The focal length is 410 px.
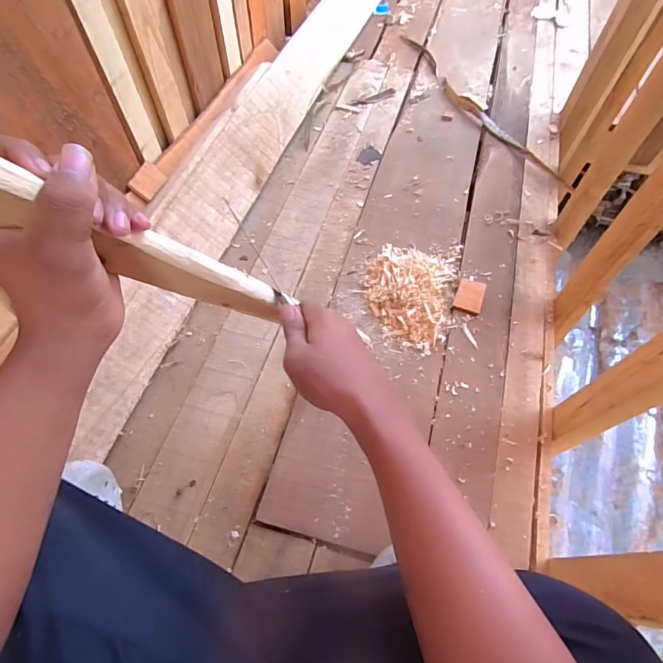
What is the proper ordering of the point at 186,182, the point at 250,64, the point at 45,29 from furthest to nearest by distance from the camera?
the point at 250,64 > the point at 186,182 > the point at 45,29

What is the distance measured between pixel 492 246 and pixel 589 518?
696 mm

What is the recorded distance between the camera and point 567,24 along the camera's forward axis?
123.0 cm

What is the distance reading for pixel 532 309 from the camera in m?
0.684

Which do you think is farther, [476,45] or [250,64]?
[476,45]

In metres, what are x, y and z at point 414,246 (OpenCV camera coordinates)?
(0.150, -0.156, 0.753)

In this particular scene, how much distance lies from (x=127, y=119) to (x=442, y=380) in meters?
0.620

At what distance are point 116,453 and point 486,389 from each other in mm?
525

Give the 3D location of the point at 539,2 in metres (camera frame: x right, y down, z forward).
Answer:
(0.645, -1.021, 1.284)

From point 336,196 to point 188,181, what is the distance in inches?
11.03

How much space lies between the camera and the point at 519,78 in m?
1.047

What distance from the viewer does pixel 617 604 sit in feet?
1.223

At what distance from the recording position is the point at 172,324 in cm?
62.9

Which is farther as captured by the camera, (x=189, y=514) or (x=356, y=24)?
(x=356, y=24)

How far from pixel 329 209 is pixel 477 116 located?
0.454 meters

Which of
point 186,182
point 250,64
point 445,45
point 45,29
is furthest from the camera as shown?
point 445,45

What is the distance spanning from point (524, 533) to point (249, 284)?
46.4 centimetres

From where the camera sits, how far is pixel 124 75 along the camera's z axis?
23.63 inches

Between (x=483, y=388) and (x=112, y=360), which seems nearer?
(x=112, y=360)

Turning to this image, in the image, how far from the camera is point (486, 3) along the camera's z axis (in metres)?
1.264

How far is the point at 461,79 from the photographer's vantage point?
104.8 centimetres

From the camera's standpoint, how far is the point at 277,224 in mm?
776

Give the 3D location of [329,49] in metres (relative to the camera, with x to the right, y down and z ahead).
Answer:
(-0.005, -0.705, 1.033)
